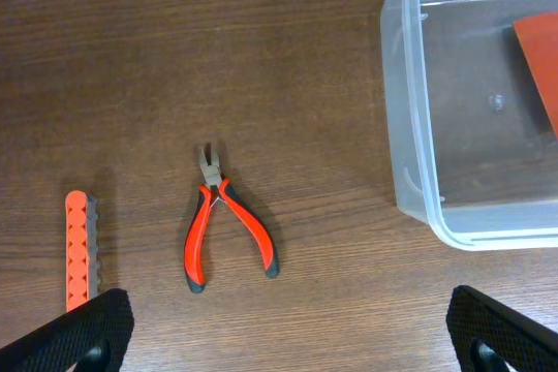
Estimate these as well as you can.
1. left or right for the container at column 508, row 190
right
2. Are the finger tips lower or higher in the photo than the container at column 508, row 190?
lower
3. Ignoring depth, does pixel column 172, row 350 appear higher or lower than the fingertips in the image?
lower
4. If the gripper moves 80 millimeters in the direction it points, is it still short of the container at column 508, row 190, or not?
yes
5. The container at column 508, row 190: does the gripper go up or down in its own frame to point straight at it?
down
